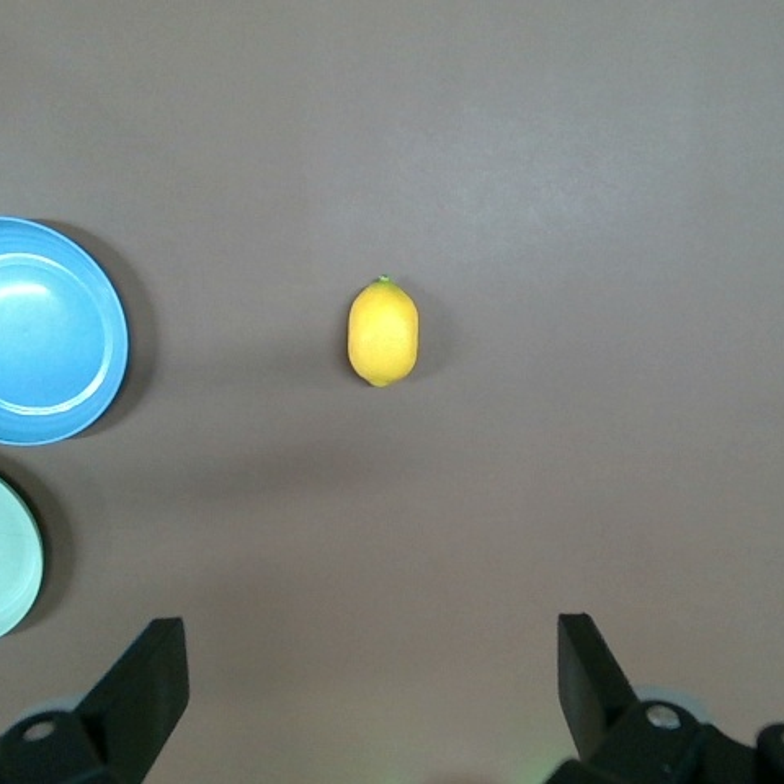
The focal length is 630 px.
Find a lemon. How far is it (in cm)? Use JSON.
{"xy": [384, 317], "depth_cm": 51.6}
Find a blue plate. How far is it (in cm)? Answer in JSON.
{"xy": [10, 330], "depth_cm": 56.4}
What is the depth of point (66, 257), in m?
0.550
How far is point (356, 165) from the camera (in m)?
0.551
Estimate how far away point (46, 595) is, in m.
0.627
